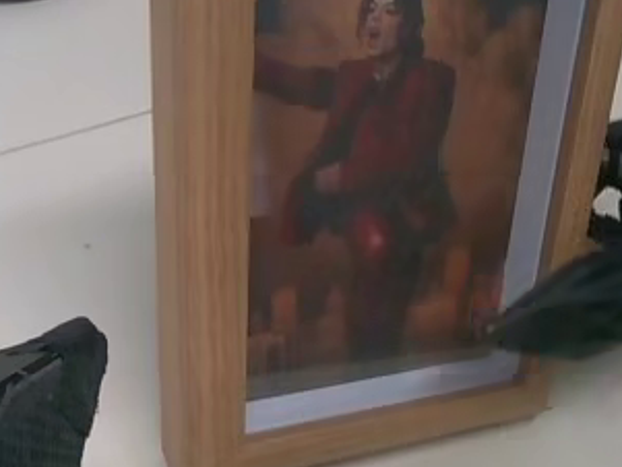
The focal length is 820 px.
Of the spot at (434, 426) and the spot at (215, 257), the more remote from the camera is the spot at (434, 426).
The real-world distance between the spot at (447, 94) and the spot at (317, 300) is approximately 6.0cm.
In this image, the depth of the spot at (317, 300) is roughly 20.5cm.
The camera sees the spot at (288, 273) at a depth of 19.8cm.
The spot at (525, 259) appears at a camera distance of 22.3cm.
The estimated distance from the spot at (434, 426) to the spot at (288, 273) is 6.6cm.
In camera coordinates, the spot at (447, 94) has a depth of 19.9cm.
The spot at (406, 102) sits 19.5cm from the camera.
